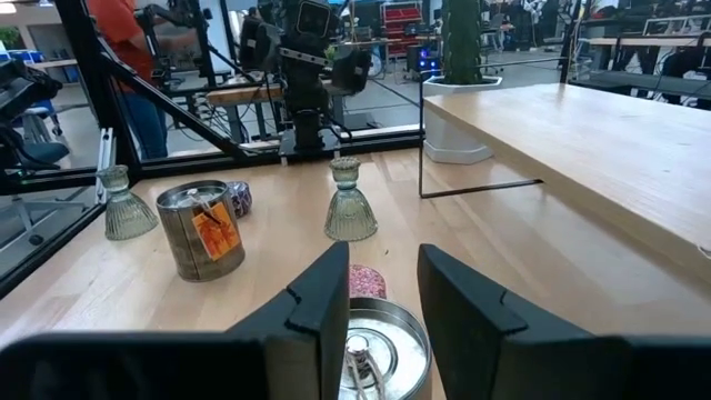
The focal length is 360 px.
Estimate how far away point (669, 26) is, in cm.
300.1
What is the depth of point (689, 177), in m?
0.196
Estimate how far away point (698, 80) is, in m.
2.720
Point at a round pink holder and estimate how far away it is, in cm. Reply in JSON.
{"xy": [367, 281], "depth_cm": 30.7}
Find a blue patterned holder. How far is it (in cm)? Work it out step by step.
Location: (240, 195)
Edge pixels: (236, 181), (245, 213)
Apparent size = sqrt((245 - 236)^2 + (213 - 181)^2) = 33 px
Real size ≈ 4.9 cm
Depth = focal length * real size / apparent size = 360 * 4.9 / 33 = 53.5 cm
